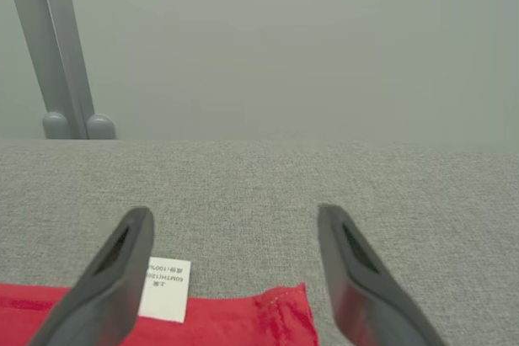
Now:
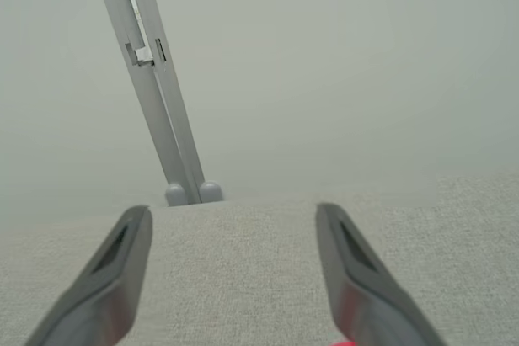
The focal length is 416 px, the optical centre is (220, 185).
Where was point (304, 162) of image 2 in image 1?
[216, 108]
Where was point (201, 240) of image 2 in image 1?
[55, 193]
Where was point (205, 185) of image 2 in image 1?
[94, 119]
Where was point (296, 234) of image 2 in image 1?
[193, 199]
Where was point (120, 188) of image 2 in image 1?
out of view
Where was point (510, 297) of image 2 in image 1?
[471, 322]
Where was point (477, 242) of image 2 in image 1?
[425, 235]
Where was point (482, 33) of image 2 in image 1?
out of view
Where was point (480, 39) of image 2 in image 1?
out of view
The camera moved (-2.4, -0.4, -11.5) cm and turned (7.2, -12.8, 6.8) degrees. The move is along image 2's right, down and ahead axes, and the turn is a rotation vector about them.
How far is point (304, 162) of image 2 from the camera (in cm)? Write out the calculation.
In image 1: (216, 108)
Lens distortion: small
Without the rotation = (216, 108) rotated by (-7.2, 12.8, -6.8) degrees = (303, 156)
Shift in y = 156 - 162 = -6 px, too small to triangulate
Depth: about 73.3 cm
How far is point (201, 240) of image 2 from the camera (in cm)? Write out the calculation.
In image 1: (55, 193)
Lens distortion: small
Without the rotation = (55, 193) rotated by (-7.2, 12.8, -6.8) degrees = (159, 257)
Shift in x = 159 - 201 = -42 px
Pixels from centre = 159 - 220 = -61 px
Depth = (focal length * move right - pixels from centre * move ahead) / shift = (416 * (-2.4) - (-61) * (-11.5)) / (-42) = (-998.4 - 701.5) / (-42) = -1699.9 / (-42) = 40.5 cm
